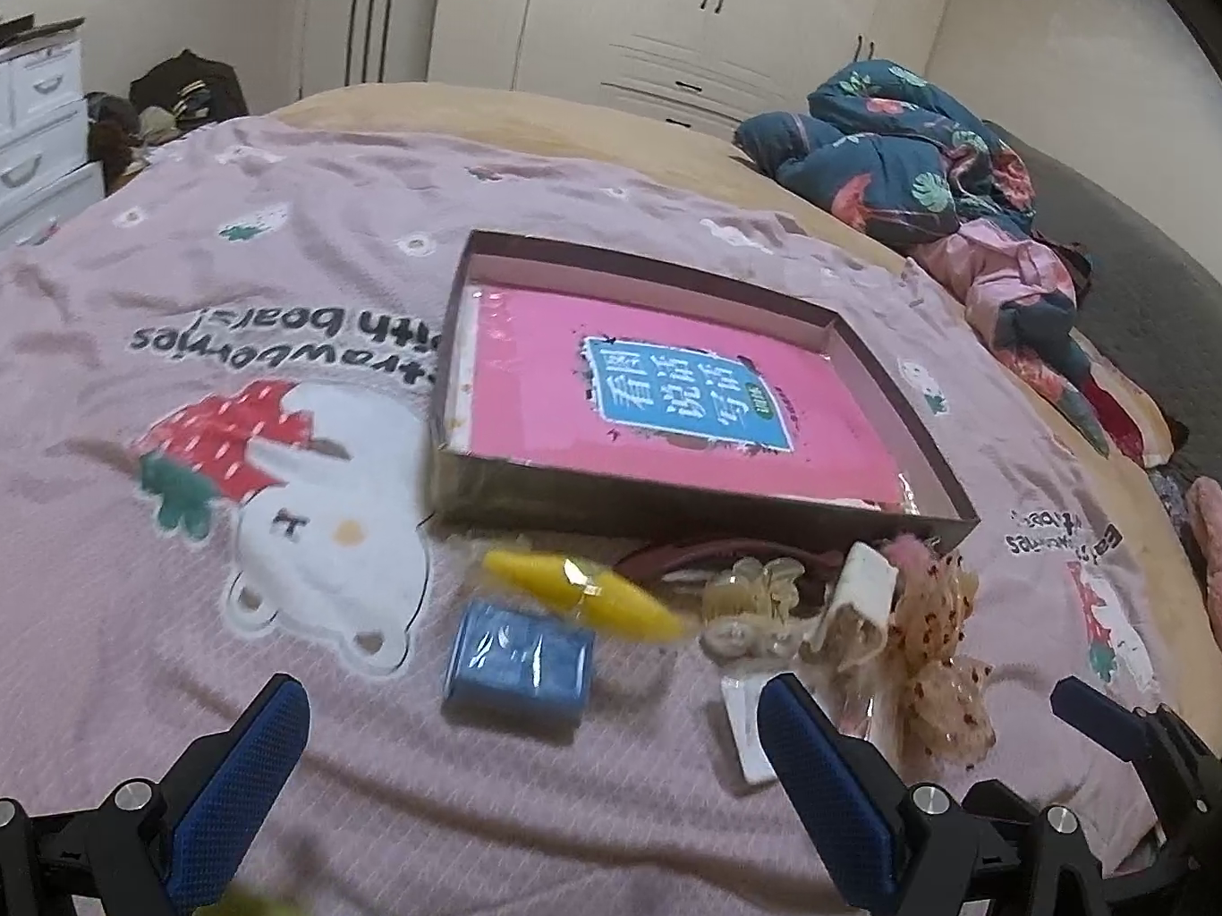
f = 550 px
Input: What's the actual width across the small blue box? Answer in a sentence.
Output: A gripper closing on the small blue box needs an opening of about 0.043 meters.
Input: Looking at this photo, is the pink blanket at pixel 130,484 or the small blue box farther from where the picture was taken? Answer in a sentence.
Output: Of the pink blanket at pixel 130,484 and the small blue box, the one farther from the camera is the pink blanket.
